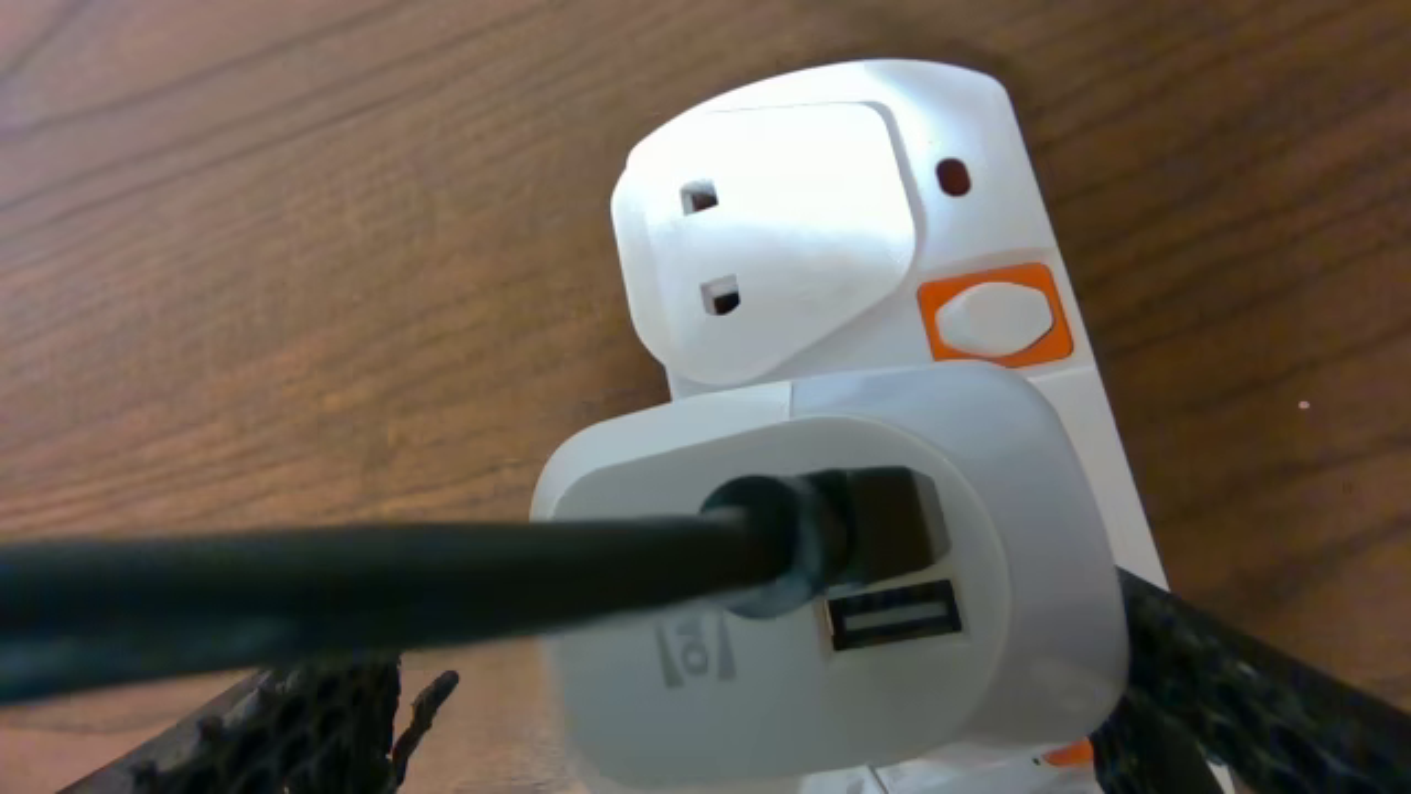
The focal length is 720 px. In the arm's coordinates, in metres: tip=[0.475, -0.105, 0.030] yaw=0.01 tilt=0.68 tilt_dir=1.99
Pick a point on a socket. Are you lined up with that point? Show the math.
Socket: pixel (770, 199)
Where the gripper would land if lowered straight down: (697, 656)
Gap right in the picture ≈ 0.009 m
Gap up in the picture ≈ 0.068 m
Picture right, in the arm's axes = (cos(yaw), sin(yaw)) = (cos(0.01), sin(0.01)) = (1.000, 0.010)
Picture up, in the arm's axes = (-sin(yaw), cos(yaw)) = (-0.010, 1.000)
Move = gap right × picture right + gap up × picture up = 0.009 × (1.000, 0.010) + 0.068 × (-0.010, 1.000) = (0.008, 0.068) m
New position = tip + move = (0.475, -0.105) + (0.008, 0.068) = (0.483, -0.037) m
Length of the move = √(0.008² + 0.068²) = 0.068 m
Lined up (within 0.02 m)? 0.068 ≥ 0.02, so no
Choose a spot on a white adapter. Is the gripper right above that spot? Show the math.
White adapter: pixel (816, 585)
Where the gripper would land if lowered straight down: (697, 656)
Gap right in the picture ≈ 0.024 m
Gap up in the picture ≈ 0.013 m
Picture right, in the arm's axes = (cos(yaw), sin(yaw)) = (cos(0.01), sin(0.01)) = (1.000, 0.010)
Picture up, in the arm's axes = (-sin(yaw), cos(yaw)) = (-0.010, 1.000)
Move = gap right × picture right + gap up × picture up = 0.024 × (1.000, 0.010) + 0.013 × (-0.010, 1.000) = (0.024, 0.013) m
New position = tip + move = (0.475, -0.105) + (0.024, 0.013) = (0.499, -0.092) m
Length of the move = √(0.024² + 0.013²) = 0.027 m
Lined up (within 0.02 m)? 0.027 ≥ 0.02, so no
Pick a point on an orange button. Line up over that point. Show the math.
Orange button: pixel (995, 320)
Where the gripper would land if lowered straight down: (697, 656)
Gap right in the picture ≈ 0.041 m
Gap up in the picture ≈ 0.048 m
Picture right, in the arm's axes = (cos(yaw), sin(yaw)) = (cos(0.01), sin(0.01)) = (1.000, 0.010)
Picture up, in the arm's axes = (-sin(yaw), cos(yaw)) = (-0.010, 1.000)
Move = gap right × picture right + gap up × picture up = 0.041 × (1.000, 0.010) + 0.048 × (-0.010, 1.000) = (0.041, 0.048) m
New position = tip + move = (0.475, -0.105) + (0.041, 0.048) = (0.516, -0.057) m
Length of the move = √(0.041² + 0.048²) = 0.063 m
Lined up before the move (within 0.02 m)? 0.063 ≥ 0.02, so no
